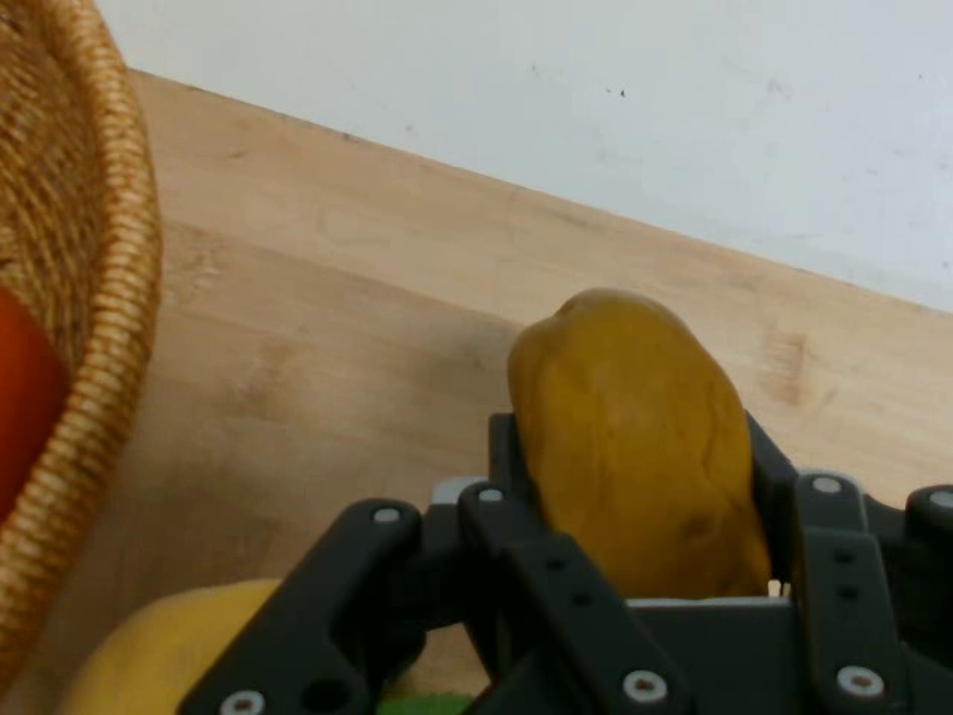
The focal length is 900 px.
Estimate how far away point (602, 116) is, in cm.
30.3
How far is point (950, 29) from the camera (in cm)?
33.2
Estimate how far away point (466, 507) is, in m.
0.14
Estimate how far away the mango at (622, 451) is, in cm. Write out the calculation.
Real size ≈ 4.1 cm
Edge pixels: (528, 467), (748, 430)
Size in pixels = √((748 − 528)² + (467 − 430)²) = 223 px
Depth = focal length × real size / size in pixels = 900 × 4.1 / 223 = 16.5 cm
